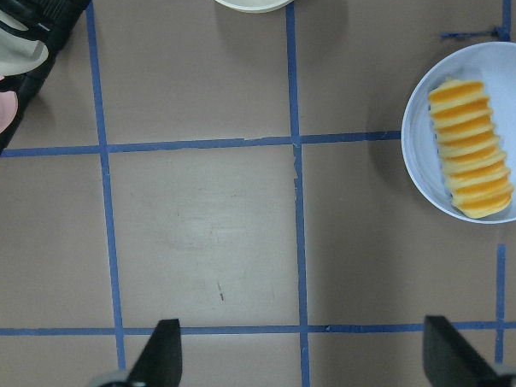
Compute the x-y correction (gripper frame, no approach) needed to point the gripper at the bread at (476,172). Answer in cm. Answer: Right by 20.8 cm; up by 3.9 cm
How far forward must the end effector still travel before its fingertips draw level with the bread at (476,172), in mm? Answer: Around 273 mm
